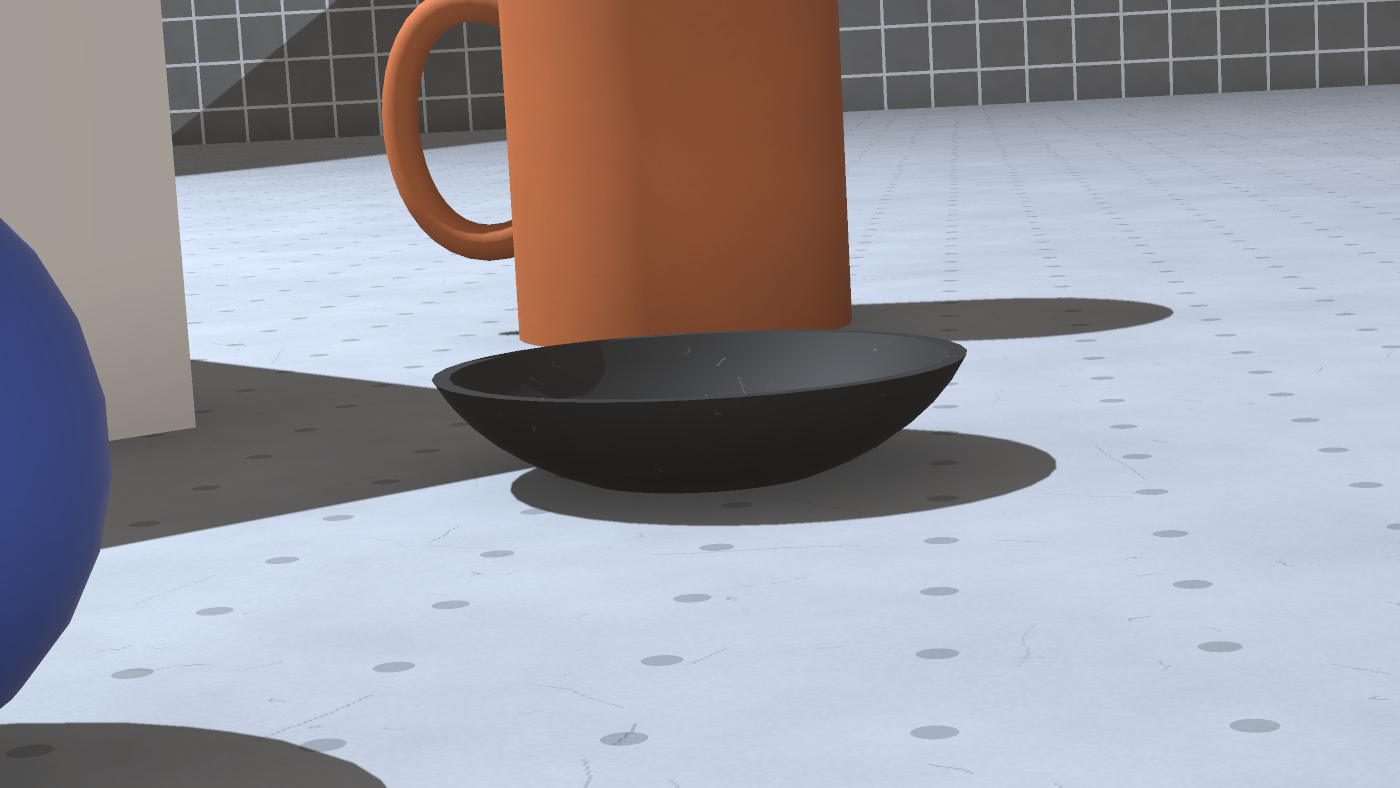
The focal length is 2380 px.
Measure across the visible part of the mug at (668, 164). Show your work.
Actual size ≈ 12.5 cm
Endpoints: (393, 177), (844, 157)
Size in the image = √((844 − 393)² + (177 − 157)²) = 451 px
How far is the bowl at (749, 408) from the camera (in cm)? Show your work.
Actual size ≈ 7.8 cm
Endpoints: (471, 425), (936, 398)
Size in the image = √((936 − 471)² + (425 − 398)²) = 466 px
Depth = focal length × actual size ÷ size in the image = 2380 × 7.8 ÷ 466 = 39.8 cm
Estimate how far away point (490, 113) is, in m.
3.051
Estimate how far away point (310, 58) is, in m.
3.066
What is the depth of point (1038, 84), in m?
2.972
